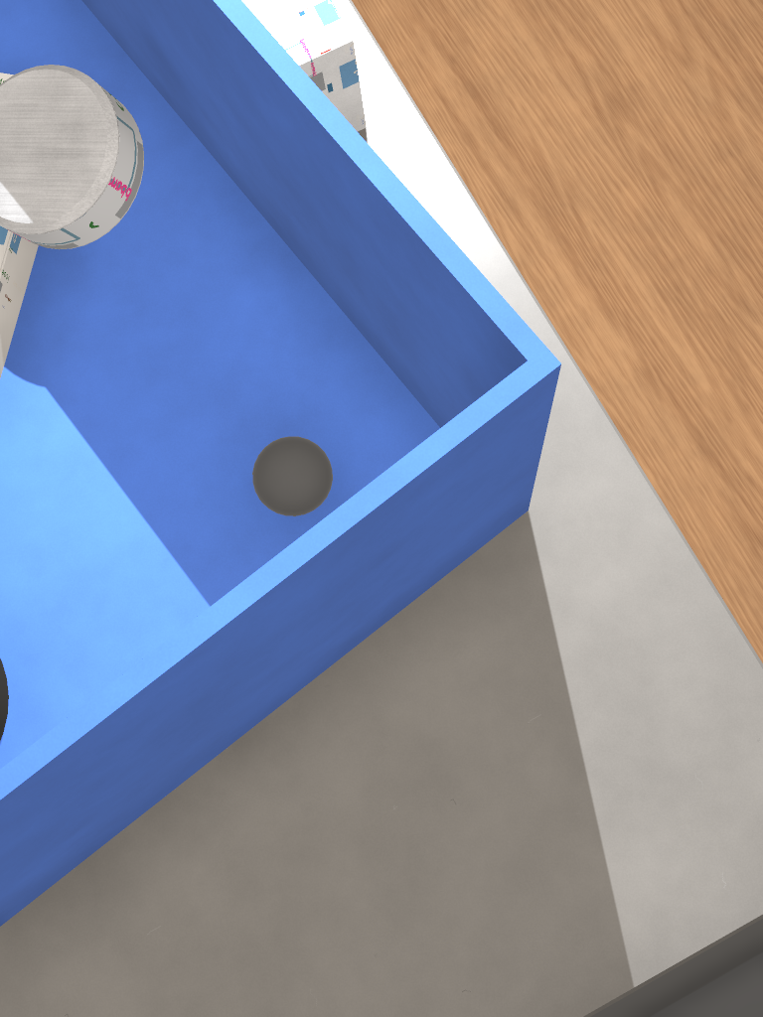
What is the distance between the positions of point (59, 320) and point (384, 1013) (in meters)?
0.390

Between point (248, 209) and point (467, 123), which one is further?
point (467, 123)

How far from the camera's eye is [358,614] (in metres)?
0.535

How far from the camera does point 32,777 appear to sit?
1.263 ft

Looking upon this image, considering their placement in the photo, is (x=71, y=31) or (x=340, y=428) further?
(x=71, y=31)

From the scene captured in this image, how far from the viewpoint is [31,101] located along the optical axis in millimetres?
594

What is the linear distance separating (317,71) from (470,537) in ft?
0.800

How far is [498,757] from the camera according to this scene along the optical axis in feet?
1.933

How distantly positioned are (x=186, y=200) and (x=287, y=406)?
133mm

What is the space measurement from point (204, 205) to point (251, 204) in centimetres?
2.6

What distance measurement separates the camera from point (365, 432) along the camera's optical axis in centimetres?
62.7

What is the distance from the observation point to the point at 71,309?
2.145ft

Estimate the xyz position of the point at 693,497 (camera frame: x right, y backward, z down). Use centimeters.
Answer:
(39.6, -153.9, -1.4)

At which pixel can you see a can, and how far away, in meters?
(65, 157), 0.586 meters

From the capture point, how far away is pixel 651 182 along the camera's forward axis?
1.638m

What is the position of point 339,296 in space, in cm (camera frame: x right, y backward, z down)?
(-2.2, -62.2, -10.9)

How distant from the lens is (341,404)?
2.071 ft

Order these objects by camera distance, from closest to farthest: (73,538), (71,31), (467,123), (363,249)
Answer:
(363,249)
(73,538)
(71,31)
(467,123)
